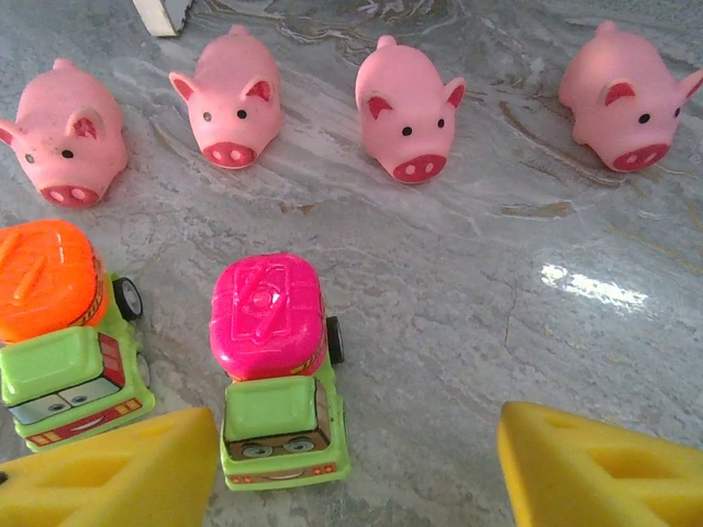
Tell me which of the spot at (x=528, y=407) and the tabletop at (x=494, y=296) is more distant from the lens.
the tabletop at (x=494, y=296)
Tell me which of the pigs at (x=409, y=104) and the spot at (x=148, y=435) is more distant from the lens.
the pigs at (x=409, y=104)
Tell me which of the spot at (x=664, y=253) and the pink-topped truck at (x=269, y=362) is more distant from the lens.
the spot at (x=664, y=253)
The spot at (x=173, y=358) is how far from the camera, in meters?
0.123 meters
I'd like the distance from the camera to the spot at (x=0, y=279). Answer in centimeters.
9.5 centimeters
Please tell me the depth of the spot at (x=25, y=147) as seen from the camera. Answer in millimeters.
129 millimeters
